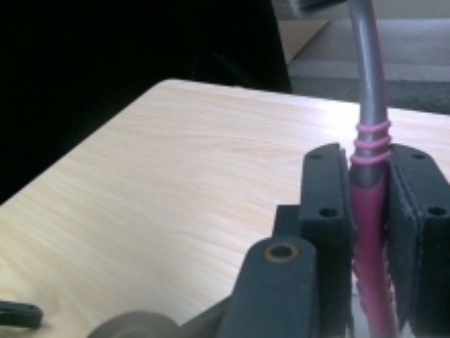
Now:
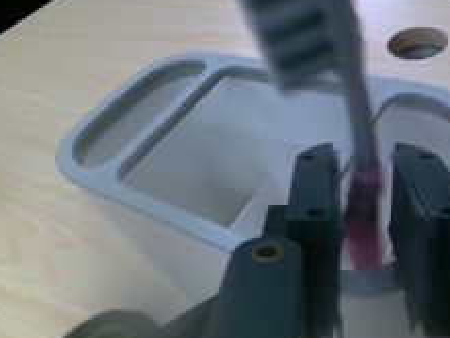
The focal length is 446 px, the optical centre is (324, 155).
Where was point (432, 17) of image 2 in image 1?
out of view
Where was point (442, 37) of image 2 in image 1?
out of view
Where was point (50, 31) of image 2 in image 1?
[143, 130]
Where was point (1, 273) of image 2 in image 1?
out of view
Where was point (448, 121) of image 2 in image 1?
out of view
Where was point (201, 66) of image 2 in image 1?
hidden
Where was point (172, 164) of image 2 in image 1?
out of view
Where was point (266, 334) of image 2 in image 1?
on the gripper
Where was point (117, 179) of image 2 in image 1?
out of view
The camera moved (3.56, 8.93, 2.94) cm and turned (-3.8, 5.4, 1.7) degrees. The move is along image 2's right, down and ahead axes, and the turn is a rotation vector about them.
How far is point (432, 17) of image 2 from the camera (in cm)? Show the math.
Same point in image 1: out of view, so can't triangulate
Depth: about 38.9 cm
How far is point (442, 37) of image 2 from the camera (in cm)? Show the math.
Same point in image 1: out of view, so can't triangulate
Depth: about 36.9 cm
